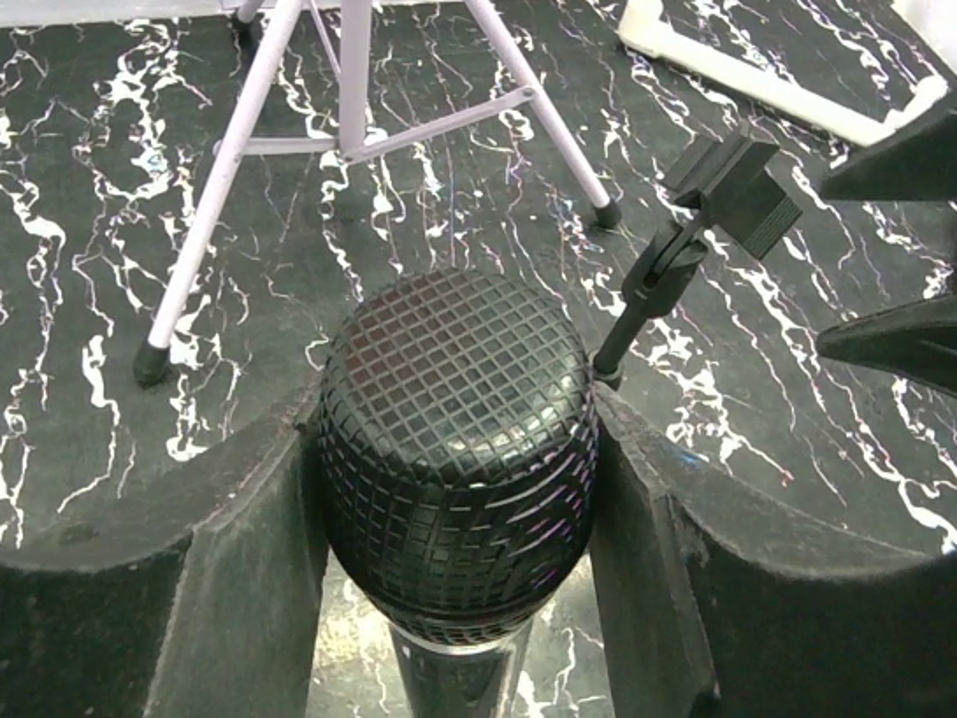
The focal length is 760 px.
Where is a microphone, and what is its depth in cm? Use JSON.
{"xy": [455, 385], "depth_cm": 11.1}
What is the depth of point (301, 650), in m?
0.104
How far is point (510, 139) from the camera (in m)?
0.666
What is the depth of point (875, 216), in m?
0.687
